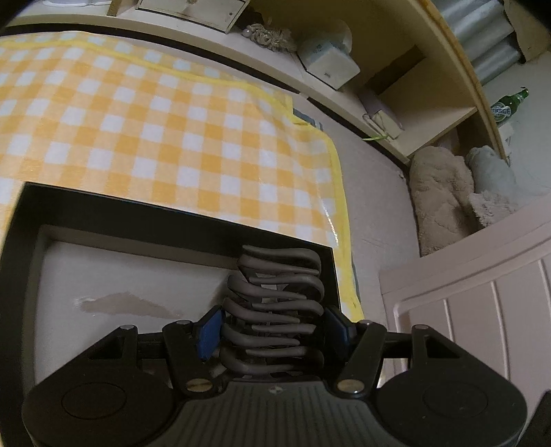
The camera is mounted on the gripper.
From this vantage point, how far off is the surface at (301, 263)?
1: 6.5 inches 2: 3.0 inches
1
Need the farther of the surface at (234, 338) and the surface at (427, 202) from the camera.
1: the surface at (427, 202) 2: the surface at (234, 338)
1
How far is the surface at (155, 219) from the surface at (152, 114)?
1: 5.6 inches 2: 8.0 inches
1
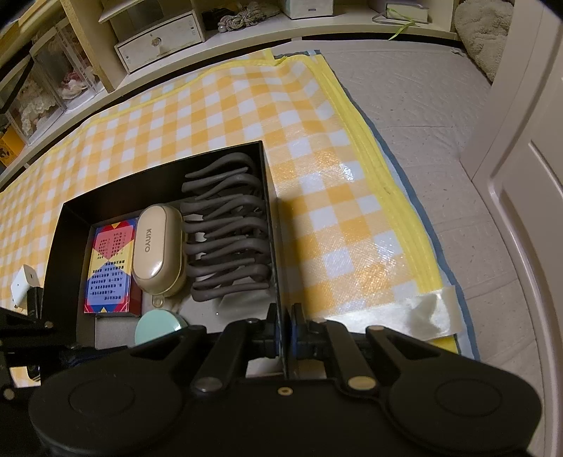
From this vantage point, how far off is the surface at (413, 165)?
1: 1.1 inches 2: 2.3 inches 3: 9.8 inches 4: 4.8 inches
3
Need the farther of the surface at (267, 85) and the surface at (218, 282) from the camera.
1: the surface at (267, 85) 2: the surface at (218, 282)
1
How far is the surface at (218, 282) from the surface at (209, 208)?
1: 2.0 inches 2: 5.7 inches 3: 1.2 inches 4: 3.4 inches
1
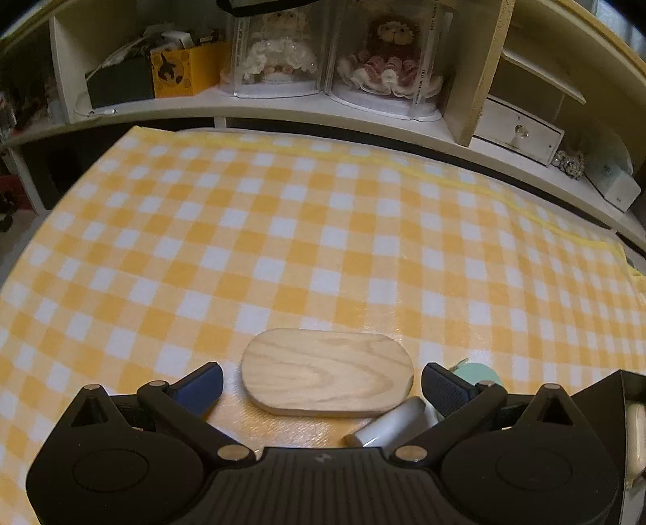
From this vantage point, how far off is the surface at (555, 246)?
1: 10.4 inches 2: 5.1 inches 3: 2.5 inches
1
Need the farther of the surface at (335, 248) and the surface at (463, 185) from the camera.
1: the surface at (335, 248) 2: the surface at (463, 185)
2
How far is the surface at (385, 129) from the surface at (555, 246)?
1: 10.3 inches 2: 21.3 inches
1
